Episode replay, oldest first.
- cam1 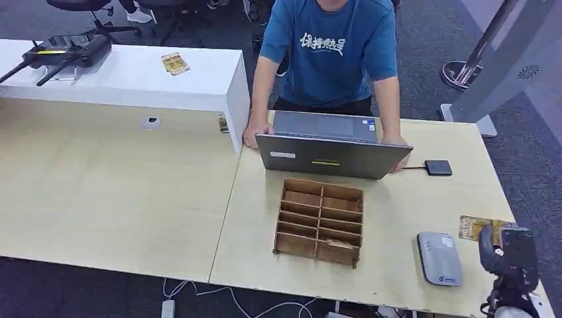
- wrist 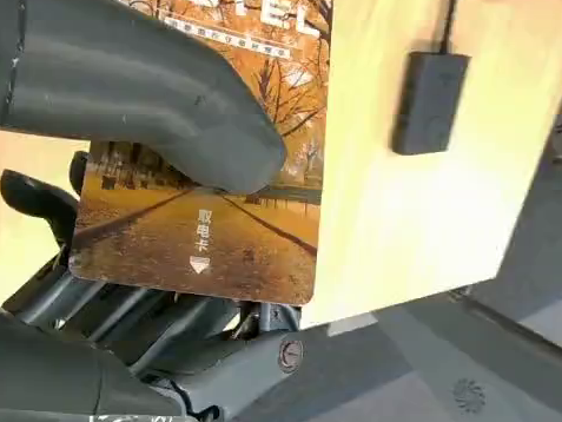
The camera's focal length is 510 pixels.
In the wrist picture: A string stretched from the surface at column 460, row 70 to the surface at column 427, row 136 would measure 49 millimetres.
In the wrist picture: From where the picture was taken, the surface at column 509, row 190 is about 499 millimetres away.
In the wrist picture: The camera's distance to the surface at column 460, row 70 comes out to 362 millimetres.
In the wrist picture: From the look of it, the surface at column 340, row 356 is 1835 millimetres from the camera.
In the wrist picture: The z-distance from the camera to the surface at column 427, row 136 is 367 millimetres.
